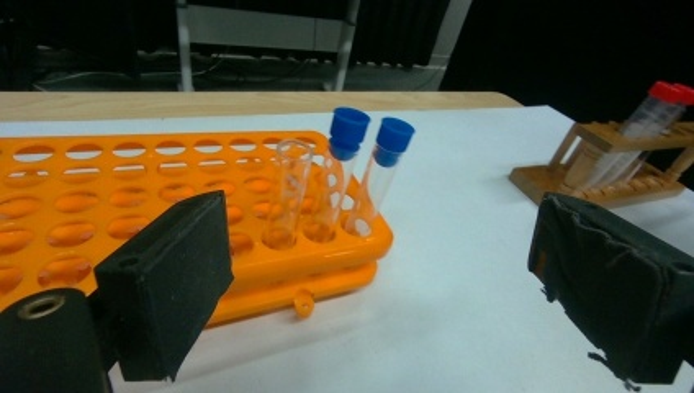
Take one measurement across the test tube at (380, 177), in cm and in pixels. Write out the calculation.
True size: about 1.3 cm
Edges: (365, 172), (389, 181)
Apparent size = sqrt((389 - 365)^2 + (181 - 172)^2) = 26 px
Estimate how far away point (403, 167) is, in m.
0.357
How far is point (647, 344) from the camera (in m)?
0.062
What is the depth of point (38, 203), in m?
0.171
